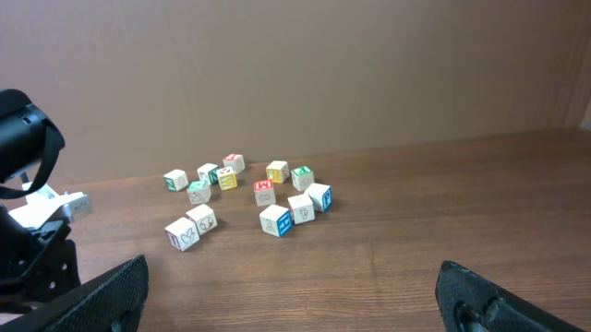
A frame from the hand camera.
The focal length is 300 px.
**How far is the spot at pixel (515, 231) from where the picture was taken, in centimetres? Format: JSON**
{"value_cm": 35.7}

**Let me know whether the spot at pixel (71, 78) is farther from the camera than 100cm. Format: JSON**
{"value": false}

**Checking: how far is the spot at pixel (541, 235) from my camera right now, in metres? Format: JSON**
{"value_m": 0.346}

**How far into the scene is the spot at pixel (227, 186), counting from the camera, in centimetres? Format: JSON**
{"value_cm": 55.2}

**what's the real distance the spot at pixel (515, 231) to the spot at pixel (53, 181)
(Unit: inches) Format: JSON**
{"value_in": 34.6}

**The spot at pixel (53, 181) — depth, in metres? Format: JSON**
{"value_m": 0.678}

